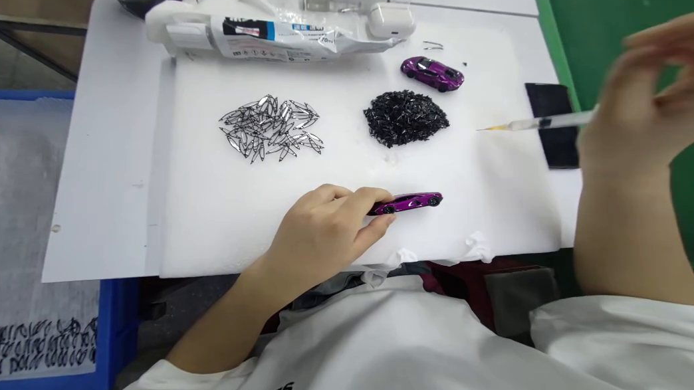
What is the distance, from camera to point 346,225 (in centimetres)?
14.5

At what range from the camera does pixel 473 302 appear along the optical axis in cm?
75.2

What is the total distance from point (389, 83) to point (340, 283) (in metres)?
0.356

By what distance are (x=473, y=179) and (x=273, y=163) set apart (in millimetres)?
215

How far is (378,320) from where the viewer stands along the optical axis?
222 mm

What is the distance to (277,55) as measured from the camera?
22.4 cm

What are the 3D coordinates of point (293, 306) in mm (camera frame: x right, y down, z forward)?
(-73, 201, 276)

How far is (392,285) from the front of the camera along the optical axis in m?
0.312

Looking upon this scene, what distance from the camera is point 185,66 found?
21.3 cm

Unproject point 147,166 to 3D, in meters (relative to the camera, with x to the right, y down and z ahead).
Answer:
(-0.205, -0.038, 0.207)

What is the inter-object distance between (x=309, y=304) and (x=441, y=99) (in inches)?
15.34

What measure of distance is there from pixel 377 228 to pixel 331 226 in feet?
0.147

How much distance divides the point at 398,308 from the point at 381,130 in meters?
0.282

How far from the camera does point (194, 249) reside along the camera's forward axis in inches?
7.14

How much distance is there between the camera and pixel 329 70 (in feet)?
0.798

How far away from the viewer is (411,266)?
358 mm

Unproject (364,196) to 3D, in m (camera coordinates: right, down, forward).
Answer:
(0.013, 0.002, 0.155)
